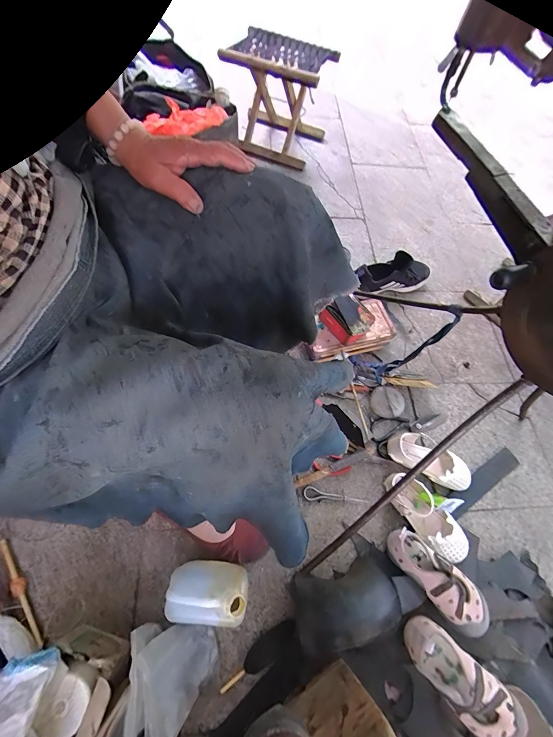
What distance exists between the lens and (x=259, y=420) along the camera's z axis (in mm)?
268

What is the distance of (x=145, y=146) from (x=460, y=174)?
174.3 cm

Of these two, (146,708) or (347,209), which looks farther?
(347,209)

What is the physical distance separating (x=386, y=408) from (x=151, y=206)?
0.616m

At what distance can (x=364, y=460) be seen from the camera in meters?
0.687

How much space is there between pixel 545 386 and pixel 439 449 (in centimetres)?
17.0

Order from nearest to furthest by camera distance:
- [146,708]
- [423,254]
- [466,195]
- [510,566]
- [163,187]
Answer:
[163,187], [146,708], [510,566], [423,254], [466,195]

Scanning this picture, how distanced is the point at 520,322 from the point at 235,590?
501 mm

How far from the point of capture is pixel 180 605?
0.422m

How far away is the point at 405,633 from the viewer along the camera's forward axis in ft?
1.669

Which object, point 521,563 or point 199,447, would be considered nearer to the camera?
point 199,447

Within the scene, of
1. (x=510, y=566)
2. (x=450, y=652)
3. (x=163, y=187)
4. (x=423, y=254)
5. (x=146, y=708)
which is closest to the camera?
(x=163, y=187)

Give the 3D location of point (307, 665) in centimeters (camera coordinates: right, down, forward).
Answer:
(5.0, 48.3, 50.9)

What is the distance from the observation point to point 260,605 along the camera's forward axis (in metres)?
0.558

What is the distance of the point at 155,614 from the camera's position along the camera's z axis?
0.541 meters

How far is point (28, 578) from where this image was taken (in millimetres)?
545

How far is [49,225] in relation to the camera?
28.6 cm

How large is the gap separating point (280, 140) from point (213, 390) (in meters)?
1.479

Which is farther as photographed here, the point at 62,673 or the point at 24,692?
the point at 62,673

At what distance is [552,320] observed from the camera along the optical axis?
13.01 inches

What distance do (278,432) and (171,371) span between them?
0.348 feet

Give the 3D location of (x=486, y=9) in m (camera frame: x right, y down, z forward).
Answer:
(0.255, -0.436, 0.380)

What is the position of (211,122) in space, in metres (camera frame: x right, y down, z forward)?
(-0.175, -0.657, 0.836)
